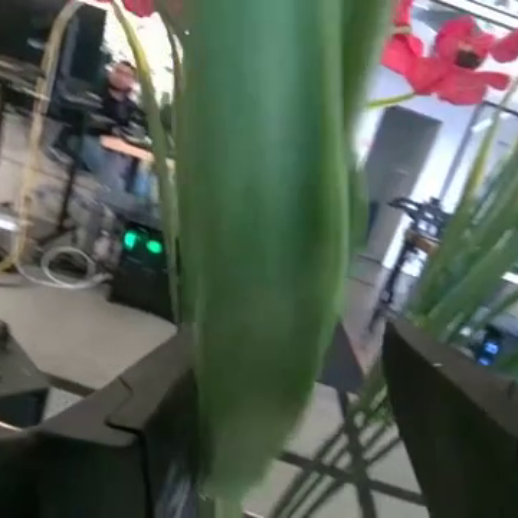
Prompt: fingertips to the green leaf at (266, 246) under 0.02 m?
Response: No.

